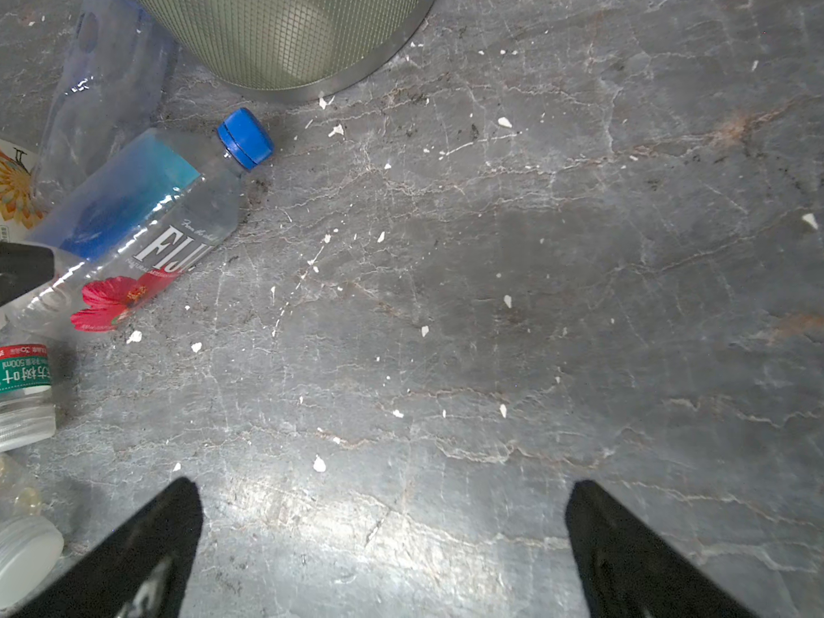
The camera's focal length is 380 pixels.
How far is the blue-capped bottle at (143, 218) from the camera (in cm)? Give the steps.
Actual span ≈ 17.8 cm
Edge pixels: (19, 327), (257, 120)
Span in pixels = √((257 − 19)² + (327 − 120)²) = 315 px
Distance from the camera = focal length × actual span ÷ span in pixels = 380 × 17.8 ÷ 315 = 21.5 cm
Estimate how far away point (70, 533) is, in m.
0.255
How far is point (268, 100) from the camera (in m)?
0.276
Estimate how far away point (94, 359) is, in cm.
27.6
